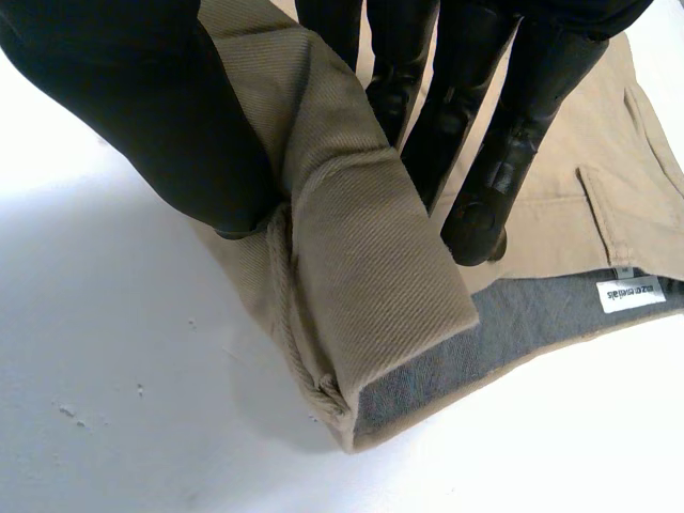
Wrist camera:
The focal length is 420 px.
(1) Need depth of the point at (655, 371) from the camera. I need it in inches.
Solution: approx. 9.2 in
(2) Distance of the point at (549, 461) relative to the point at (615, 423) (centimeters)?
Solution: approx. 5.2 cm
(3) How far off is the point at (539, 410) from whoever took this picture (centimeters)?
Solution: approx. 18.4 cm
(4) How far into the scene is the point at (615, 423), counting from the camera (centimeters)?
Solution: approx. 20.5 cm
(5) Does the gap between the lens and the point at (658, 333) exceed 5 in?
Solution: yep
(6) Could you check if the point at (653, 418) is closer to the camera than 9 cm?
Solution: nope
